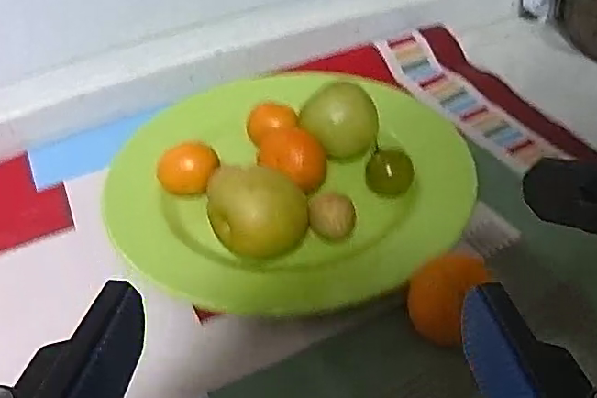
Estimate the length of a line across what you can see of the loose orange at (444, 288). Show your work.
Real size ≈ 4.2 cm
Endpoints: (424, 338), (461, 250)
Size in the image = sqrt((461 - 424)^2 + (338 - 250)^2) = 95 px
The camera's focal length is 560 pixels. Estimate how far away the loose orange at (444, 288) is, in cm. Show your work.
Depth = focal length * real size / size in the image = 560 * 4.2 / 95 = 24.8 cm
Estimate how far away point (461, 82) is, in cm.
43.4
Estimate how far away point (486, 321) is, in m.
0.101
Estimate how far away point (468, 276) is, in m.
0.233
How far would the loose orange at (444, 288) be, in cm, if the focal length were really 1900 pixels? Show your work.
Depth = focal length * real size / size in the image = 1900 * 4.2 / 95 = 84.0 cm
